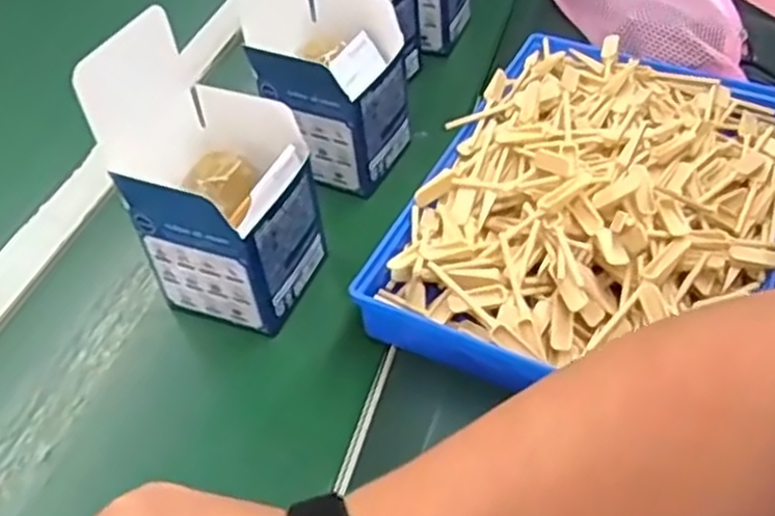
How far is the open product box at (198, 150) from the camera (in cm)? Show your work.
Endpoints: (138, 14), (282, 326)
Physical span ≈ 21.2 cm
Span in the image = √((282 - 138)² + (326 - 14)²) = 344 px
Focal length ≈ 780 px
Distance = focal length · physical span / span in the image = 780 · 21.2 / 344 = 48.1 cm
